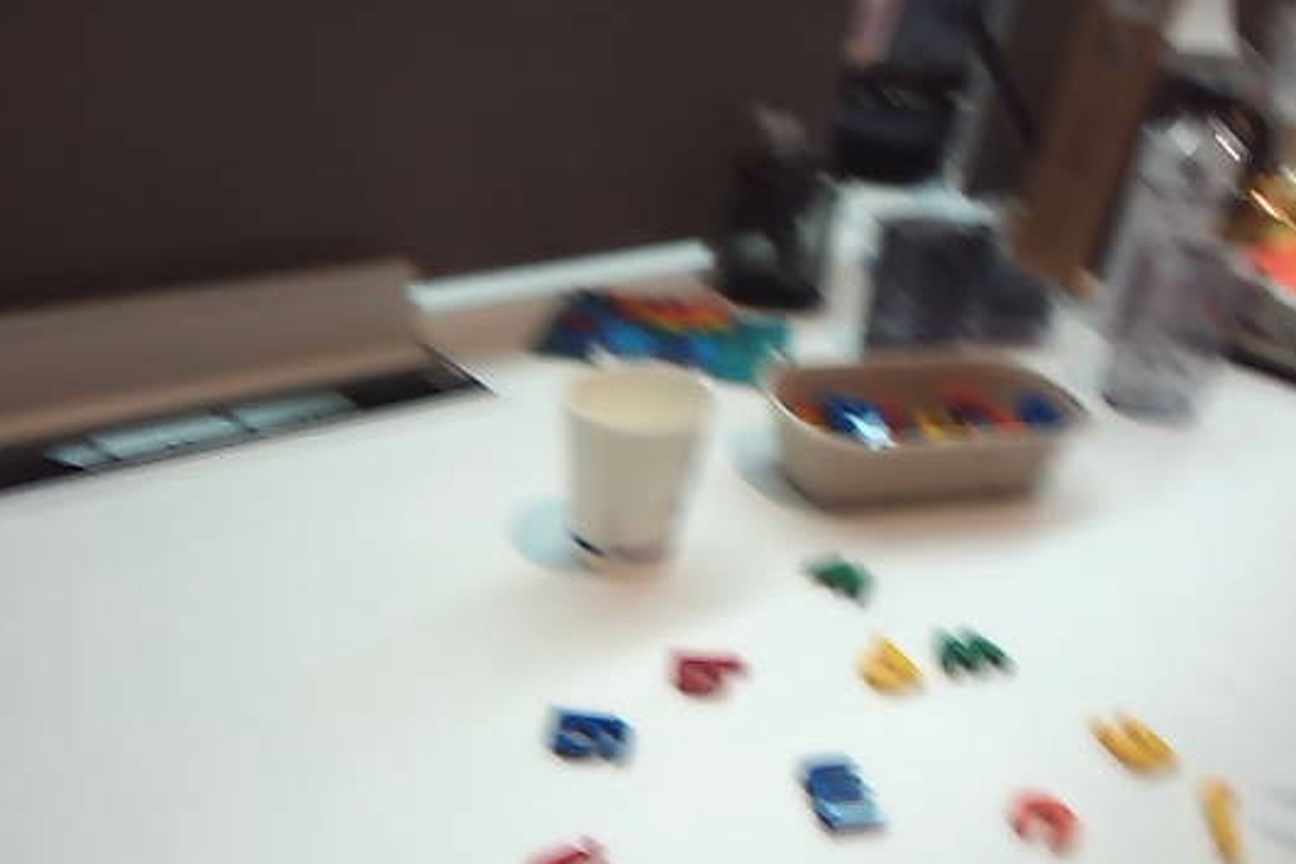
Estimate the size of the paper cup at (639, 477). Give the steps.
Actual size ≈ 9.6 cm
Edges: (639, 367), (639, 565)
Size in the image = 565 - 367 = 198 px
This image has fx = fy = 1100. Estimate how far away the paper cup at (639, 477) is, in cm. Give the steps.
Depth = focal length * actual size / size in the image = 1100 * 9.6 / 198 = 53.3 cm
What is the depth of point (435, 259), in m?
0.77
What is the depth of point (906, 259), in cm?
73.3
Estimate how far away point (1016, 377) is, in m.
0.68
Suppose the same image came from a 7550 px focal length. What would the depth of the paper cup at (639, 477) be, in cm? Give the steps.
Depth = focal length * actual size / size in the image = 7550 * 9.6 / 198 = 366.1 cm
